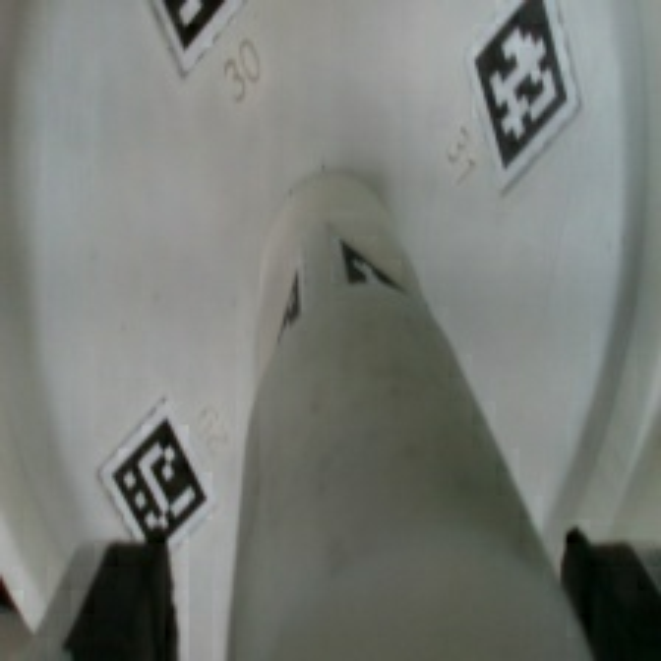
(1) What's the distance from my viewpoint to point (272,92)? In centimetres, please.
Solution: approximately 12cm
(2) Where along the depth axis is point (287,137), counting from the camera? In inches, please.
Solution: approximately 5in
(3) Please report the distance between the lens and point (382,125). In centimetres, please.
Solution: approximately 13cm
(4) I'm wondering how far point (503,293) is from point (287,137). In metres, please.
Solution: approximately 0.07m
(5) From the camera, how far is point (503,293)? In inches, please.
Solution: approximately 6in
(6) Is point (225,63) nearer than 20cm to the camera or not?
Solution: yes
